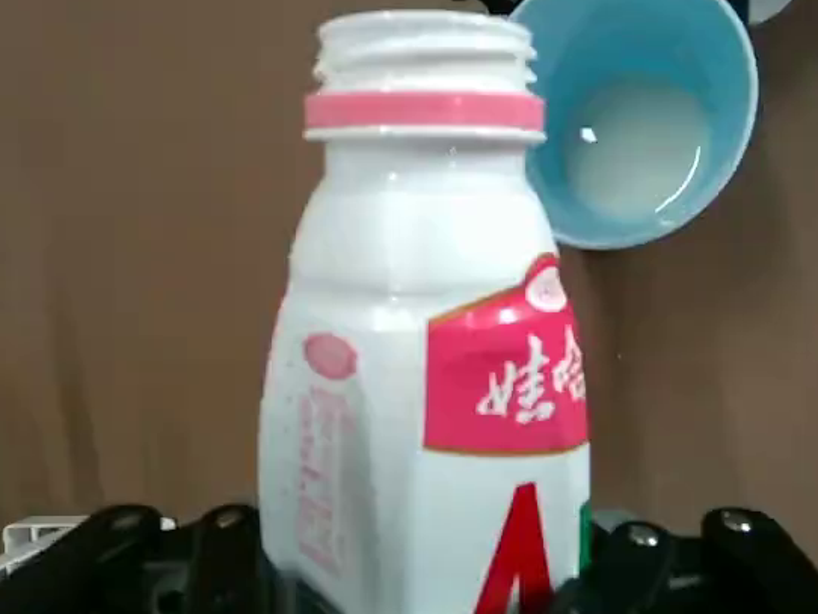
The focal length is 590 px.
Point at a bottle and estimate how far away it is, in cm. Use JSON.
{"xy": [421, 356], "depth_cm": 8.3}
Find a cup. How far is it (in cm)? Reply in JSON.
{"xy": [640, 122], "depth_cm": 22.5}
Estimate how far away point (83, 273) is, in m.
0.351
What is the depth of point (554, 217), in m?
0.202
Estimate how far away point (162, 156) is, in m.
0.327
